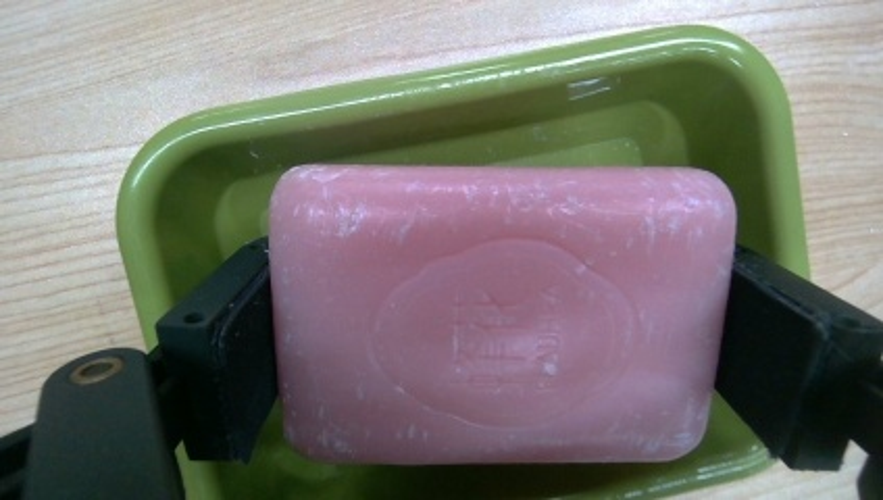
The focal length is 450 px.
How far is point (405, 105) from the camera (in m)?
0.08
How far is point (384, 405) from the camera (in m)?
0.08
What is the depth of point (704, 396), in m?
0.08
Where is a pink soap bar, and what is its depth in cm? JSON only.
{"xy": [500, 296], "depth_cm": 7.2}
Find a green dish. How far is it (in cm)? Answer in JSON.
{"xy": [657, 96], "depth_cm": 9.9}
